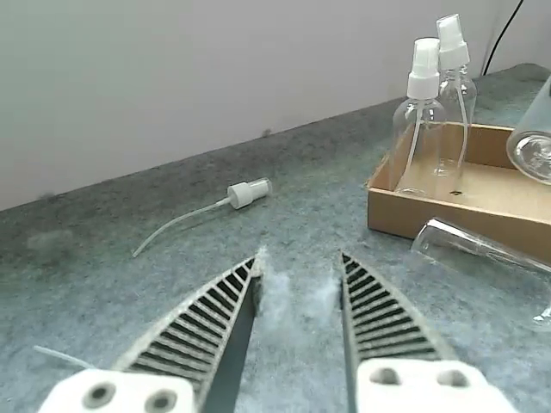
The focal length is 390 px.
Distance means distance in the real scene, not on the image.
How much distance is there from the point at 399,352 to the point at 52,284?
309 mm

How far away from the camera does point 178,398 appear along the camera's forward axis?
0.240 feet

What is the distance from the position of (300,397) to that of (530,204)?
0.878 feet

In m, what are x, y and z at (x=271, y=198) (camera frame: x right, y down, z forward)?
(-0.004, -0.008, 0.391)

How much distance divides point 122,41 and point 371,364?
1.346 ft

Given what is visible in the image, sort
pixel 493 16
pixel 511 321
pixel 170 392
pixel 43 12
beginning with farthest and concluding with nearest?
pixel 493 16, pixel 43 12, pixel 511 321, pixel 170 392

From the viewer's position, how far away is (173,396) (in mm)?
75

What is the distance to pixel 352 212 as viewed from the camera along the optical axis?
35.8 centimetres

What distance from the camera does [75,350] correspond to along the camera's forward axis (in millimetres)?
260

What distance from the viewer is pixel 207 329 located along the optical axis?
0.101 m

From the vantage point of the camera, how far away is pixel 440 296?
26.9cm

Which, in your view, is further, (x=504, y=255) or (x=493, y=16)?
(x=493, y=16)

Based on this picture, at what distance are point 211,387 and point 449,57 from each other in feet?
1.118

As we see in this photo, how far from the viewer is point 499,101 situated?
543 millimetres

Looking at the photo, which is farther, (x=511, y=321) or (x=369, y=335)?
(x=511, y=321)

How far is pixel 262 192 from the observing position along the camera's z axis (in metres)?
0.385

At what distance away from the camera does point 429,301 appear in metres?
0.266

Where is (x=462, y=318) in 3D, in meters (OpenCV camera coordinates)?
(0.121, 0.073, 0.252)

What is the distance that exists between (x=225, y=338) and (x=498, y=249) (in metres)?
0.229

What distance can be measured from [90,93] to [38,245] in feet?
0.533

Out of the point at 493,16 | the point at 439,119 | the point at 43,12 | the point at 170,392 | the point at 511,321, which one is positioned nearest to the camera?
the point at 170,392

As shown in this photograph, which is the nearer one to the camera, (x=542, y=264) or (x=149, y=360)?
(x=149, y=360)

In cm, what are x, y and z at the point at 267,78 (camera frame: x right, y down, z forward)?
(-1.0, -15.8, 48.0)
